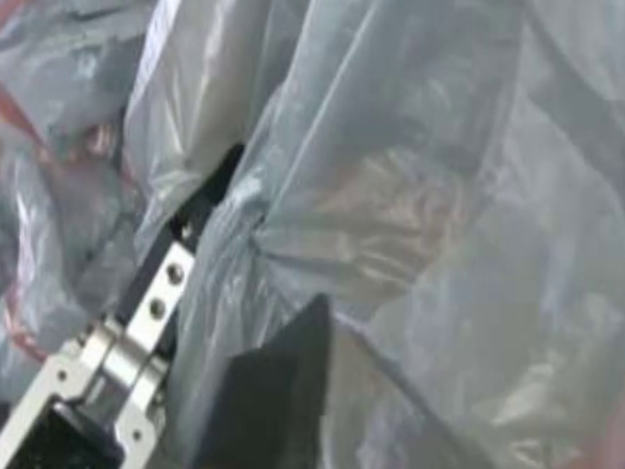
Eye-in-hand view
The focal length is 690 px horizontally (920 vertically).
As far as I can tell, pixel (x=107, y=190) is 39.6 in from the camera.
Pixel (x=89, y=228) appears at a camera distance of 37.7 in.
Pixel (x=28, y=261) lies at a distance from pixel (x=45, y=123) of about 6.5 in.
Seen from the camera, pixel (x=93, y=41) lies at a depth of 37.6 in.
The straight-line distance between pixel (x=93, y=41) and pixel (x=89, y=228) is 7.3 in.
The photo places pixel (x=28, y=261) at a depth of 34.8 in.
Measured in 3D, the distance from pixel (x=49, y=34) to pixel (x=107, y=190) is 6.7 in.
